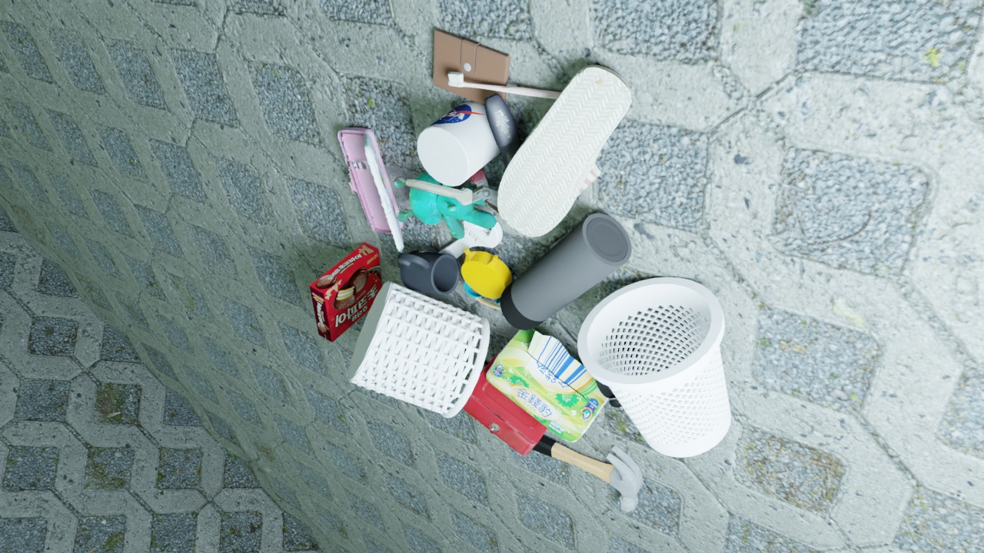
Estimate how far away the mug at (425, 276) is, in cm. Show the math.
Edge pixels: (400, 273), (460, 273)
Real size ≈ 10.3 cm
Apparent size = 460 - 400 = 60 px
Focal length ≈ 710 px
Depth = focal length × real size / apparent size = 710 × 10.3 / 60 = 121.9 cm
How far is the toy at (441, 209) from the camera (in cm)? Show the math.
Edge pixels: (408, 195), (496, 223)
Real size ≈ 14.6 cm
Apparent size = √((496 - 408)² + (223 - 195)²) = 92 px
Depth = focal length × real size / apparent size = 710 × 14.6 / 92 = 112.7 cm
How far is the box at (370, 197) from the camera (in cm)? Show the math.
Edge pixels: (355, 127), (398, 251)
Real size ≈ 22.6 cm
Apparent size = √((398 - 355)² + (251 - 127)²) = 131 px
Depth = focal length × real size / apparent size = 710 × 22.6 / 131 = 122.5 cm
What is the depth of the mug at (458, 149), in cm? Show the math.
Edge pixels: (423, 167), (488, 121)
Real size ≈ 11.5 cm
Apparent size = √((488 - 423)² + (167 - 121)²) = 80 px
Depth = focal length × real size / apparent size = 710 × 11.5 / 80 = 102.1 cm
